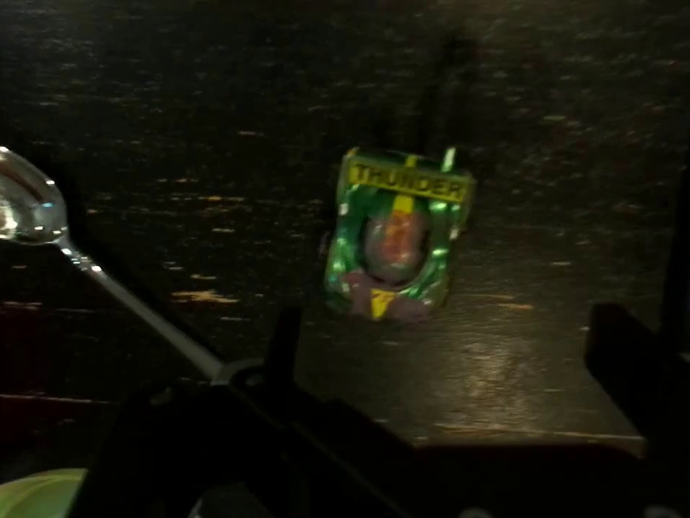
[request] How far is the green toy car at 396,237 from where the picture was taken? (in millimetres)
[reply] Approximately 213 mm.
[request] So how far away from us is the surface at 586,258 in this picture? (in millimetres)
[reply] Approximately 248 mm.
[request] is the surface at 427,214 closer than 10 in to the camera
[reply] Yep.
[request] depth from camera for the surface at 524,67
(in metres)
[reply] Approximately 0.232 m.
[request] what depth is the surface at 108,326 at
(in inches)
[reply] Approximately 10.9 in.
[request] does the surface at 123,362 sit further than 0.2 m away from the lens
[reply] Yep.
